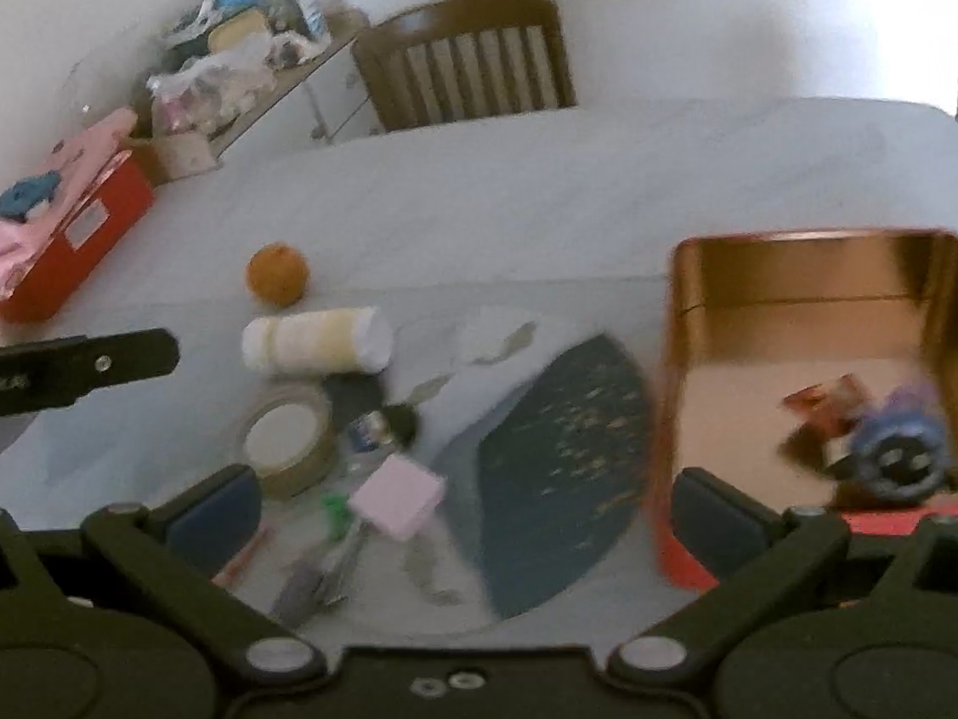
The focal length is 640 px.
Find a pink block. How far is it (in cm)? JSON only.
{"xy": [396, 493], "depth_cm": 34.0}
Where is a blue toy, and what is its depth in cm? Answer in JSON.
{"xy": [898, 454], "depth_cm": 21.7}
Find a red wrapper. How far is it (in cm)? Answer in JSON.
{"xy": [822, 403], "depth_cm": 27.3}
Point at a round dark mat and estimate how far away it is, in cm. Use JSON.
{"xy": [558, 459], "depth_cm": 33.8}
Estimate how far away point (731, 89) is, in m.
1.165
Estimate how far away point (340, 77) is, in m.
1.193
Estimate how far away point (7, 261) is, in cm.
59.6
